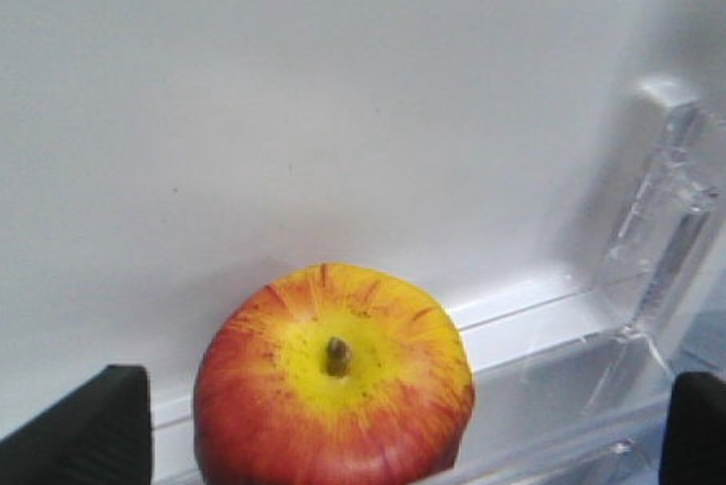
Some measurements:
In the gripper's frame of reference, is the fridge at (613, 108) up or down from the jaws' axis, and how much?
You'd move 2.0 centimetres up.
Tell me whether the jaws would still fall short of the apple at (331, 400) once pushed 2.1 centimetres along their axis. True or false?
true
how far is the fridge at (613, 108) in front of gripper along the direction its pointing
Looks like 12.4 centimetres.
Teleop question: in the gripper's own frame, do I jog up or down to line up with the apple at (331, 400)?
It's down.
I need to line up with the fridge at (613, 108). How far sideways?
Maybe 5.8 centimetres right.
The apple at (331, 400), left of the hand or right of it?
Confirmed: left.
